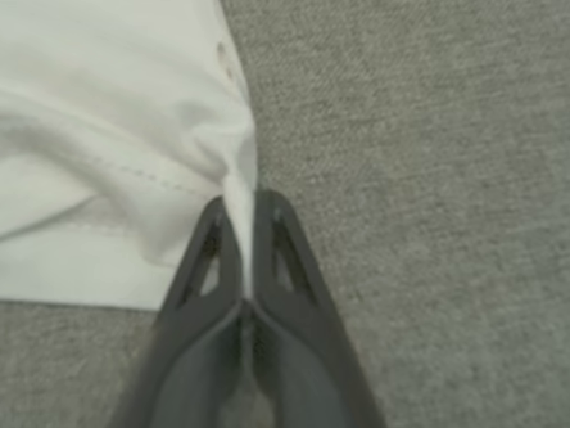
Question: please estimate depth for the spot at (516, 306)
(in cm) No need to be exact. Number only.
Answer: 10

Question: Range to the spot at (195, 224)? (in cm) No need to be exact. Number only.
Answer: 10

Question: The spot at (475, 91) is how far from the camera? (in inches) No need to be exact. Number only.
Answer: 5

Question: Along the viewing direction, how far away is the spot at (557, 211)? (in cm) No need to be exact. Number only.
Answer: 11

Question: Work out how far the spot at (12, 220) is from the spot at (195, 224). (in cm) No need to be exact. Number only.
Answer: 3

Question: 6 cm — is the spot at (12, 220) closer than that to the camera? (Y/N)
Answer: N

